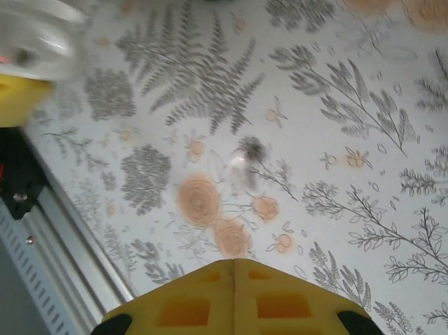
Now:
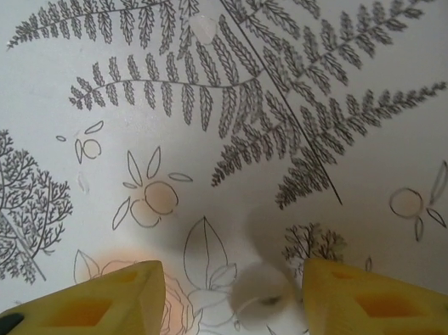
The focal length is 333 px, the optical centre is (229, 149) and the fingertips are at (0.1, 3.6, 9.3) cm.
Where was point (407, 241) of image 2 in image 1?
[277, 129]
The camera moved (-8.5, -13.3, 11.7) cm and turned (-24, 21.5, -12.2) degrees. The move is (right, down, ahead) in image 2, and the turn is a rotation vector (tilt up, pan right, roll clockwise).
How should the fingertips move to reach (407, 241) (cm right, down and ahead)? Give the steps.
Match in image 1: (277, 129)
Lens distortion: small
Without the rotation = (277, 129) rotated by (24, -21.5, 12.2) degrees = (168, -28)
Shift in y = -28 − 241 = -269 px
Pixels from centre = -28 − 149 = -177 px
Depth = (focal length × move down − pixels from centre × move ahead) / shift = (333 × (-13.3) − (-177) × 11.7) / (-269) = (-4428.9 − (-2070.9)) / (-269) = -2358 / (-269) = 8.8 cm
Right of the camera = (x − centre x) × depth / focal length = (407 − 229) × 8.8 / 333 = 4.7 cm
Down from the camera = (y − centre y) × depth / focal length = (241 − 149) × 8.8 / 333 = 2.4 cm
Offset = (right, down, depth) − fingertips = (4.7, 2.4, 8.8) − (0.1, 3.6, 9.3) = (4.6, -1.2, -0.5) cm
Is that point where the fingertips would close? maybe
